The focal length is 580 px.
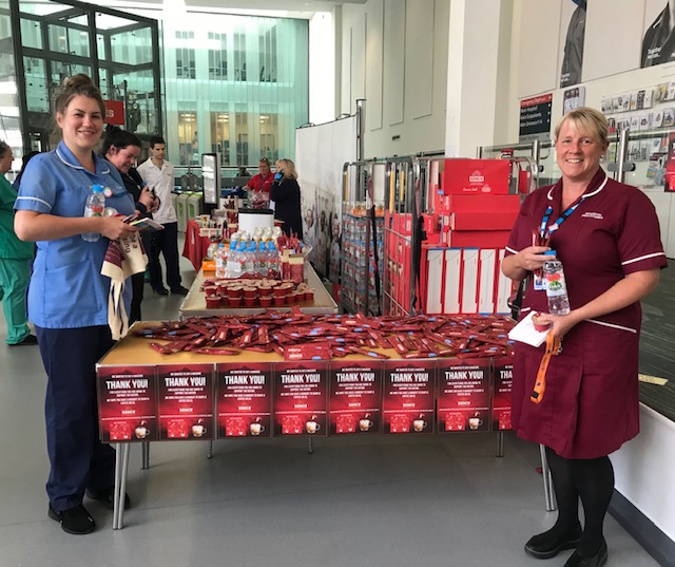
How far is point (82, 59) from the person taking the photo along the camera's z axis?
9.52 meters

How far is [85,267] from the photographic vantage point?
228 centimetres

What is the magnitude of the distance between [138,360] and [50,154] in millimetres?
857

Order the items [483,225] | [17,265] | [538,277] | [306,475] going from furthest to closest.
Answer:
1. [17,265]
2. [483,225]
3. [306,475]
4. [538,277]

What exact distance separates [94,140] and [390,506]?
1.99 m

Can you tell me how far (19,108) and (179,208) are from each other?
6.74 m

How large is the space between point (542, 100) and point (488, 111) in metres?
2.28

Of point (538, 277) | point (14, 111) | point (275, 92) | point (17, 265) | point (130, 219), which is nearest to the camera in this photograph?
point (538, 277)

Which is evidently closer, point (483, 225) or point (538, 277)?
point (538, 277)

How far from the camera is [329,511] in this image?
101 inches

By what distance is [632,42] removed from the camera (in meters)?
5.91

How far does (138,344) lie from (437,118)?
7.92 m

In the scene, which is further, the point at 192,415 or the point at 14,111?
the point at 14,111

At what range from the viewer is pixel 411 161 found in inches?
161

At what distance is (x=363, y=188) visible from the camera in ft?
20.6

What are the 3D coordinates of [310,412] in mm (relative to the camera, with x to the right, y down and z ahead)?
(-107, 511, 2314)

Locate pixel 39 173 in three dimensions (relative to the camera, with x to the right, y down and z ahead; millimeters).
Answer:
(-1102, -406, 2158)

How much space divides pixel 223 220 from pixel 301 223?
244 cm

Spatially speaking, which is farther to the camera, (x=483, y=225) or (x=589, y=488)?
(x=483, y=225)

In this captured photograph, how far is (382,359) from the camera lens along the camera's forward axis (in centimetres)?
229

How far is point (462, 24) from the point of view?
549 cm

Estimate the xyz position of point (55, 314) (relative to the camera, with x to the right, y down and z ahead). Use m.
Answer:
(-1.08, 0.12, 2.24)

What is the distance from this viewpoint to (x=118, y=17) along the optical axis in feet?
34.8
